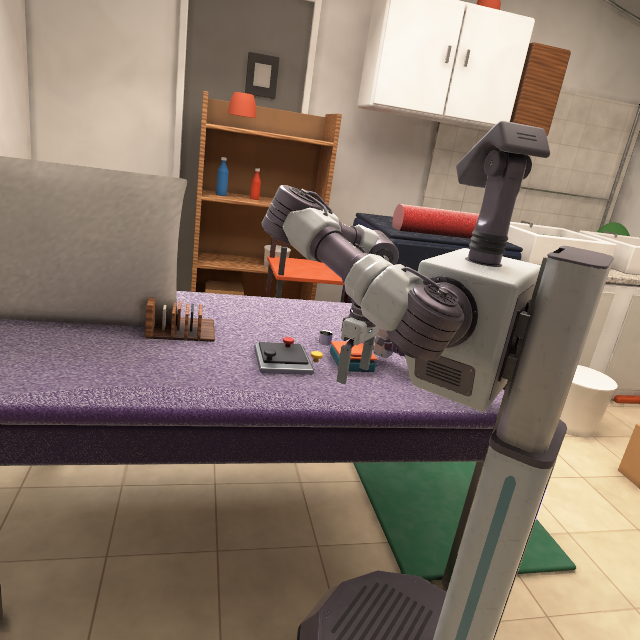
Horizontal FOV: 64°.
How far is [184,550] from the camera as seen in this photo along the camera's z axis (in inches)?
69.26

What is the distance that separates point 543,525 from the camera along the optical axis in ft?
7.076

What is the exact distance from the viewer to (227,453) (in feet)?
4.302

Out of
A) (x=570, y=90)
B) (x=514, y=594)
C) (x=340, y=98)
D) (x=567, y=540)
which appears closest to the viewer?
(x=514, y=594)

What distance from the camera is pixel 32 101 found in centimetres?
327.5

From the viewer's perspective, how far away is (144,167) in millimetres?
3551

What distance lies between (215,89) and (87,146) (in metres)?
0.941

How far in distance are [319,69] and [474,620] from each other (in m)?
3.472

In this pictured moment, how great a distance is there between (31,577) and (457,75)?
3.390m

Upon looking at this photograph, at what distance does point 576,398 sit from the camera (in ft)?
9.407

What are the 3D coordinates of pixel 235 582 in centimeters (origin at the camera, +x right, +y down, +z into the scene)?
(-27.5, 85.6, 166.6)

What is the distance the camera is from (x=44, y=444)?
1.197m

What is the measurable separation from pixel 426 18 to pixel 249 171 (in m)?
1.455

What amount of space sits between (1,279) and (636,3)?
15.328 feet

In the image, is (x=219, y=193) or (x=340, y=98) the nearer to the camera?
(x=219, y=193)

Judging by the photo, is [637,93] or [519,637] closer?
[519,637]

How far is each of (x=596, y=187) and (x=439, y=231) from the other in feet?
7.376

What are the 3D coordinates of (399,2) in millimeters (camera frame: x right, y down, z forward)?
(472, -1887, 3038)

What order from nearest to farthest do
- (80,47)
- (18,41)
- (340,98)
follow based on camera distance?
(18,41), (80,47), (340,98)

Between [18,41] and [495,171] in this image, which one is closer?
[495,171]

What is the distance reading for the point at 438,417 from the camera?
1.383m

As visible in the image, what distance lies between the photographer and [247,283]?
12.525 ft

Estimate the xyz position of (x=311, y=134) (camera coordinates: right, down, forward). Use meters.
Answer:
(-0.059, -1.283, 3.534)
